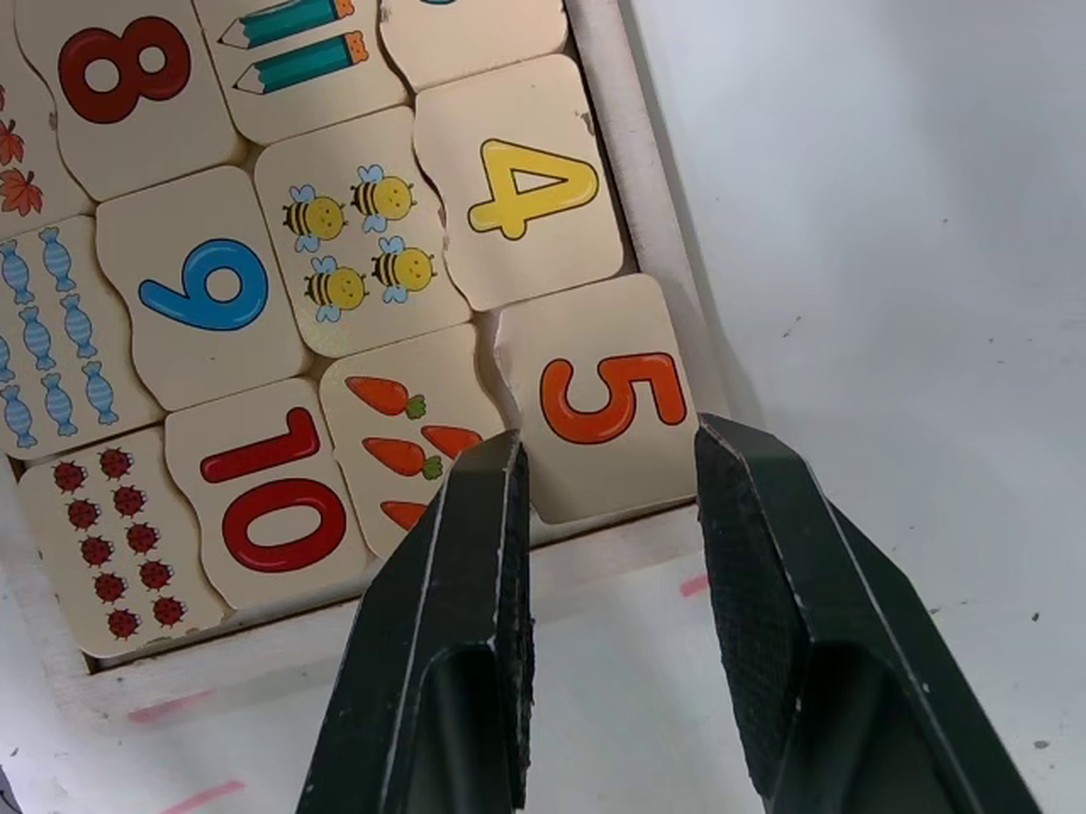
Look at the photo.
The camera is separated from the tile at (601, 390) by 10.7 cm.
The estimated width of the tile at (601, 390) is 2.7 cm.
